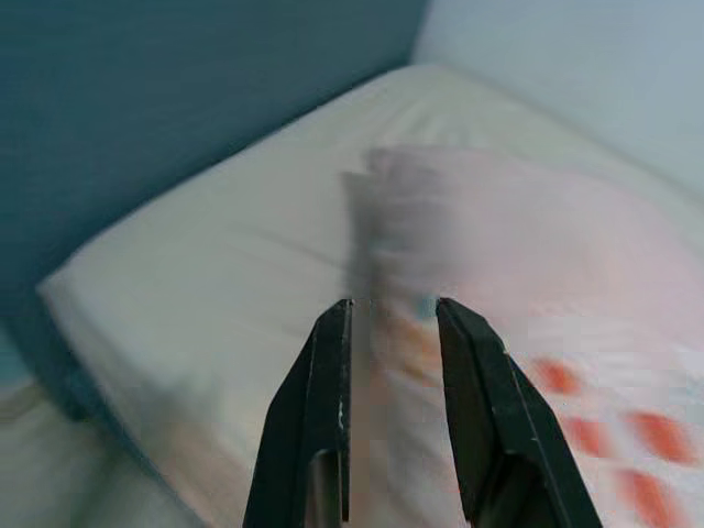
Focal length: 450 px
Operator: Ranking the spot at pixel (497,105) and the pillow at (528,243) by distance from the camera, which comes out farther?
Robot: spot at pixel (497,105)
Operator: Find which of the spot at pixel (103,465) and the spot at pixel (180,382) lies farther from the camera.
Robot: spot at pixel (103,465)
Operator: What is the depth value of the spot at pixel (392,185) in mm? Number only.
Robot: 495
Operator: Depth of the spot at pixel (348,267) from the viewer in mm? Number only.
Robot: 539
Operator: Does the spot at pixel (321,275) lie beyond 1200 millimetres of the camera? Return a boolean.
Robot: False
